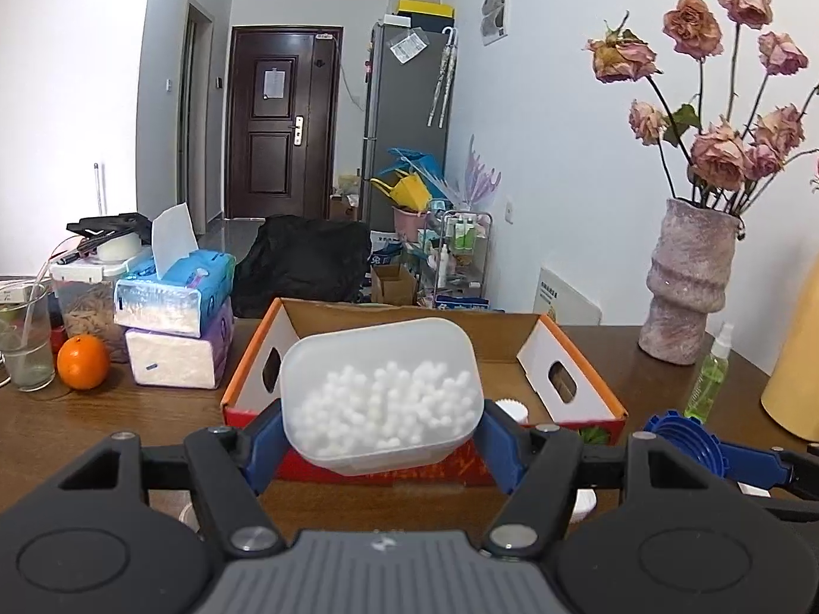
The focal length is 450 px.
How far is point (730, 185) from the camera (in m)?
0.367
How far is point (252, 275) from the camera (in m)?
1.652
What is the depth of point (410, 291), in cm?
231.9
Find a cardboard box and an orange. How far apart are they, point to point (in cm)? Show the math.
Cardboard box: pixel (392, 285), depth ≈ 231.1 cm
Orange: pixel (82, 357), depth ≈ 38.6 cm
Gap across the image ≈ 38.0 cm
Depth gap = 231.1 - 38.6 = 192.5 cm
Distance = √(gap across the image² + depth gap²) = √(38.0² + 192.5²) = 196.2 cm
